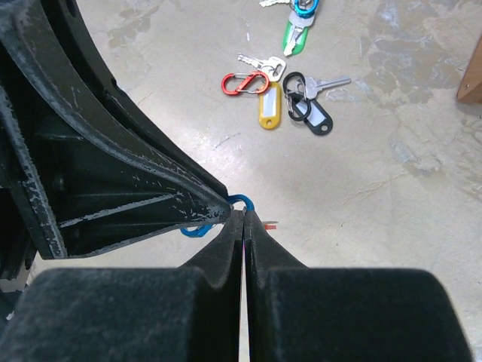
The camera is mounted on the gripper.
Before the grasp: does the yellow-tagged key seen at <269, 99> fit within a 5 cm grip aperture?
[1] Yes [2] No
1
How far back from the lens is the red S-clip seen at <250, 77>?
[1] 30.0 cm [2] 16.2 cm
1
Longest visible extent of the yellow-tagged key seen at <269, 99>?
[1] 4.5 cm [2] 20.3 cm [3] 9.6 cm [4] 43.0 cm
1
